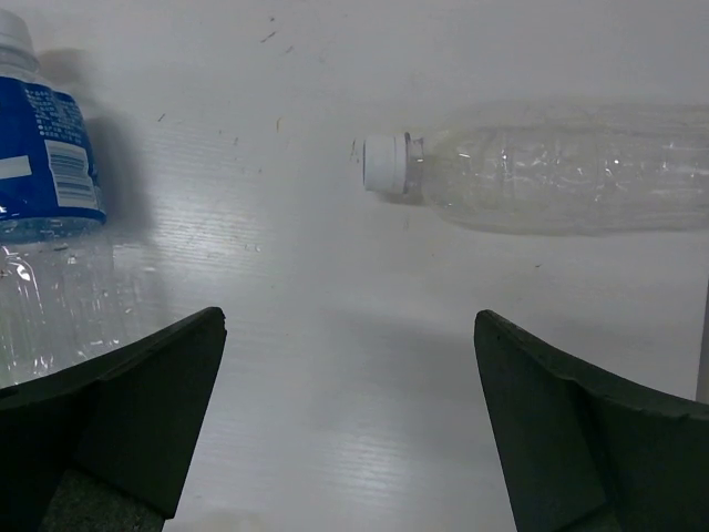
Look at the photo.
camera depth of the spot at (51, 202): 202 mm
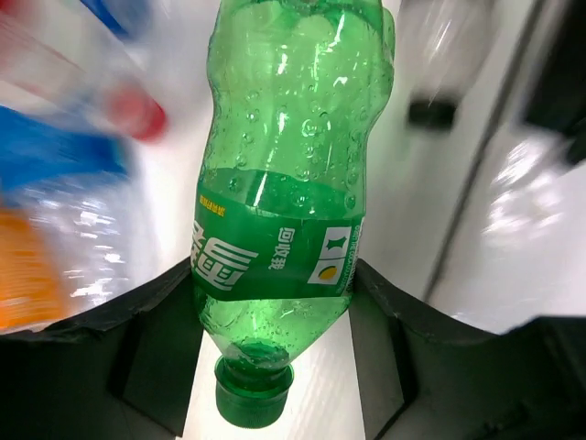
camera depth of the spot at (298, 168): 96 mm
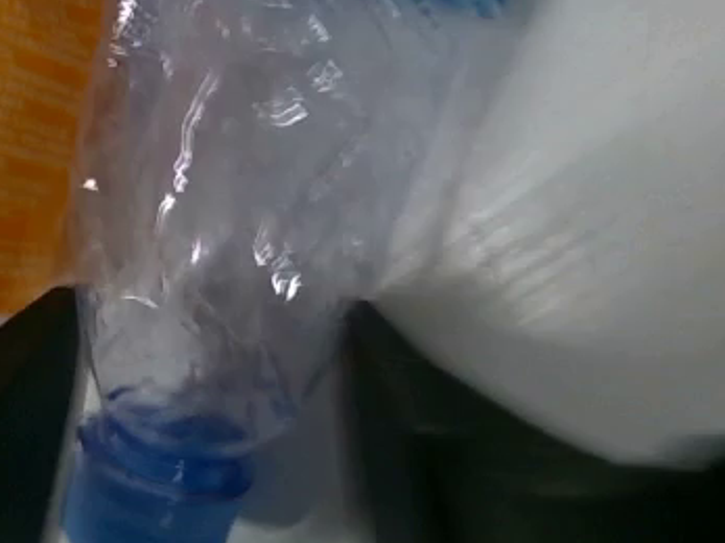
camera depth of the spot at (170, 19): 140 mm
